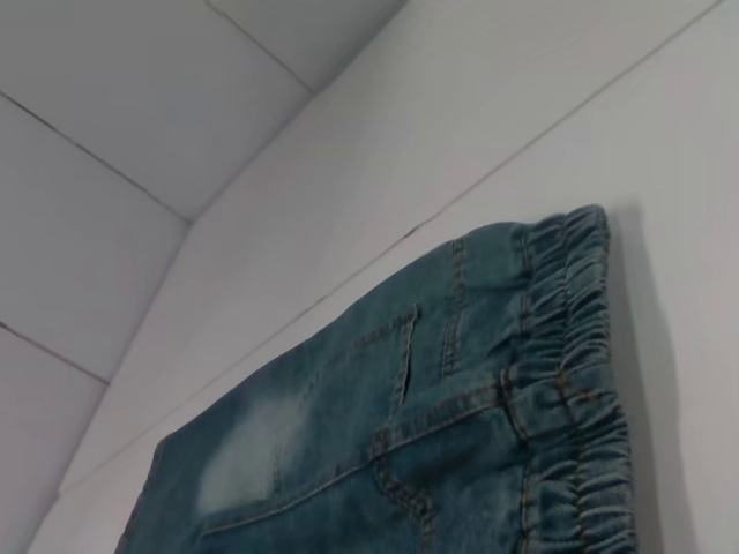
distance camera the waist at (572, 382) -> 26.4 centimeters.
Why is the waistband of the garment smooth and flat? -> It isn't smooth and flat; the waistband is gathered and puckered.
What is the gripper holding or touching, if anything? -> Nothing; no gripper is visible
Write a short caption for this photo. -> Blue denim clothing with an elastic waistband against a pale surface with thin seams.
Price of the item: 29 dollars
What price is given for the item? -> 29 dollars
